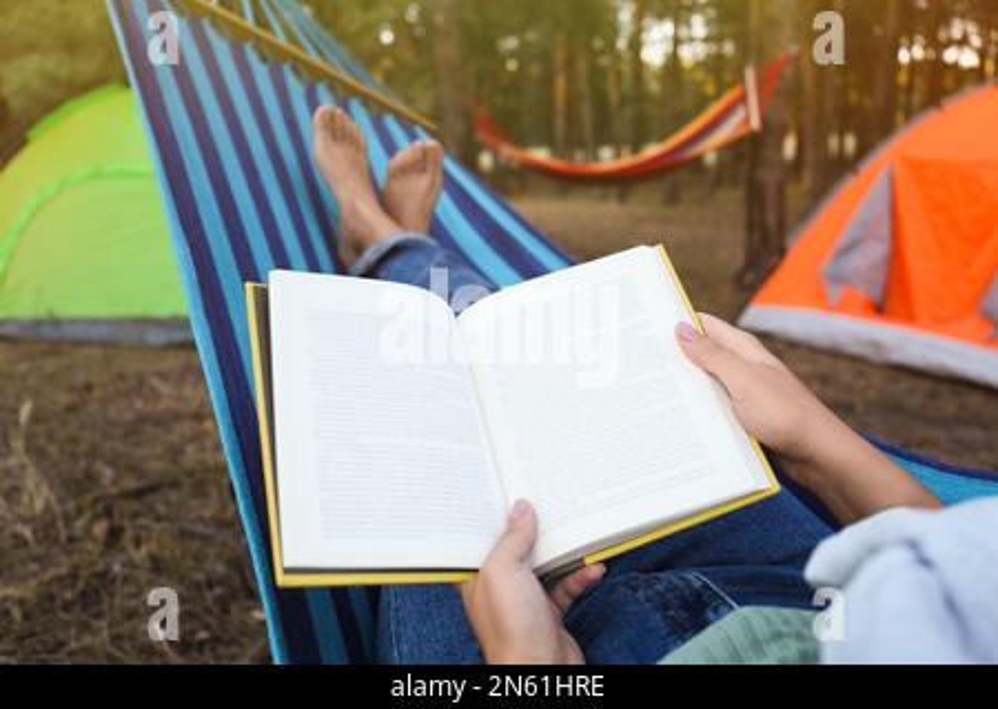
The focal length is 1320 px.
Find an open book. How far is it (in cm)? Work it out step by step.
Location: (486, 422)
Edges: (265, 430), (730, 413)
Size in the image = √((730 − 265)² + (430 − 413)²) = 465 px
Physical size ≈ 25.8 cm
Distance = focal length × physical size / size in the image = 1320 × 25.8 / 465 = 73.2 cm
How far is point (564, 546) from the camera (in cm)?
69.6
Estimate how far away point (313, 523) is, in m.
0.659
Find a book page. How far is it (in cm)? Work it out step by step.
Location: (604, 404)
Edges: (524, 284), (677, 517)
Size in the image = √((677 − 524)² + (517 − 284)²) = 279 px
Physical size ≈ 15.8 cm
Distance = focal length × physical size / size in the image = 1320 × 15.8 / 279 = 74.8 cm
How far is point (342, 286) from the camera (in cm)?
79.3
